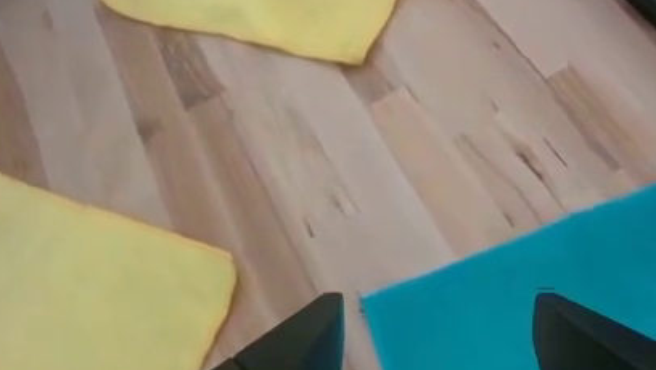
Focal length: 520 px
### Estimate depth: the spot at 555,343. In inches, please. Reply in plain English.
The spot at 555,343 sits about 3.4 inches away.

### Please identify which of the spot at 648,341 and the spot at 262,150 is nearest the camera. Reply in plain English.
The spot at 648,341, by the look of it.

### Checking: how far is the spot at 537,95 from my camera right now (inches)? Reply in plain English.
Its depth is about 15.2 inches.

### depth of the spot at 553,42
In inches, please. Reply in plain English.
I'd estimate 15.9 inches.

